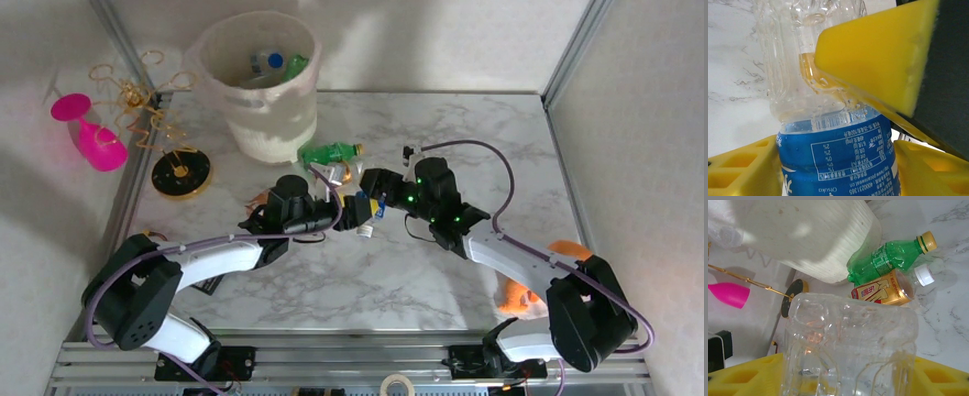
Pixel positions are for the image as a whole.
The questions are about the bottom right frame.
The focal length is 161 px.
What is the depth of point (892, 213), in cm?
38.3
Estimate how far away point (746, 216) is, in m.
0.237
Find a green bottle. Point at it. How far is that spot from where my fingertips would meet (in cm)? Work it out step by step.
Where the fingertips would meet: at (839, 361), depth: about 9.3 cm
Green bottle: at (887, 259), depth: about 26.7 cm
Ahead = object depth - fingertip depth = 26.7 - 9.3 = 17.4 cm
Right of the fingertips: about 8.2 cm
Down from the fingertips: about -10.2 cm
Straight-line distance = sqrt(ahead^2 + right^2 + down^2) = sqrt(17.4^2 + 8.2^2 + (-10.2)^2) = 21.8 cm
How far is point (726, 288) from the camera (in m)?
0.533
